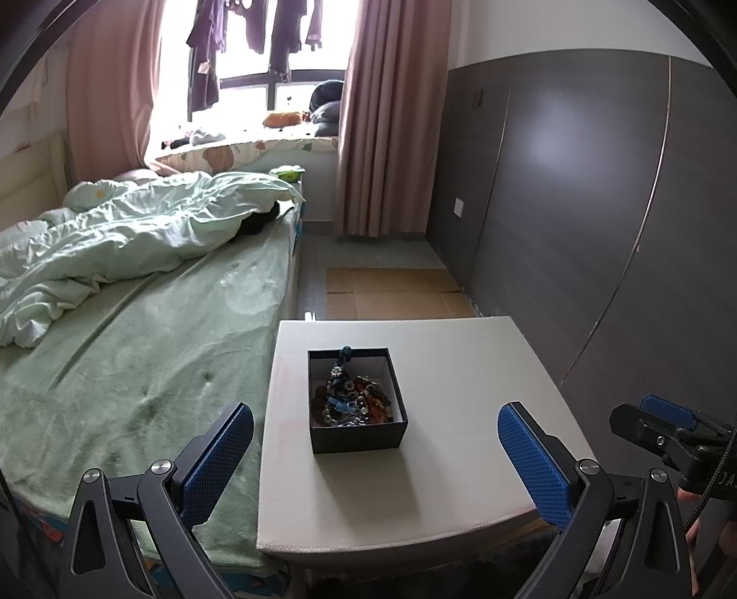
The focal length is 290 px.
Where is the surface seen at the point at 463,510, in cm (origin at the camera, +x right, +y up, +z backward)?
(10.1, -22.3, -24.2)

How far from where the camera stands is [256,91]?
1971 millimetres

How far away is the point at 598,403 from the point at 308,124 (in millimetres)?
2395

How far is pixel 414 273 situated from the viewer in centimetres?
155.5

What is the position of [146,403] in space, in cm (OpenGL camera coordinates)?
(-31.3, -13.9, -30.5)

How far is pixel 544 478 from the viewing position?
6.4 cm

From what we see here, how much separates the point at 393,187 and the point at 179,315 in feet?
4.824

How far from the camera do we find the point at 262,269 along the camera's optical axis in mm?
640

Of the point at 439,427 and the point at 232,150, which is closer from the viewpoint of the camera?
the point at 439,427

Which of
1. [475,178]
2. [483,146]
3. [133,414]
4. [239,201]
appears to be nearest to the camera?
[133,414]

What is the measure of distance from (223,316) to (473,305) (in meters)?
1.141

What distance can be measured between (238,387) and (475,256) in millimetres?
1199

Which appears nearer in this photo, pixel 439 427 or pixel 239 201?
pixel 439 427

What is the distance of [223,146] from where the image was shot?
144.6 centimetres

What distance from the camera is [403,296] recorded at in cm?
136.5

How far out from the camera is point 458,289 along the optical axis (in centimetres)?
145.8

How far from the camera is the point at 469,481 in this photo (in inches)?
10.73
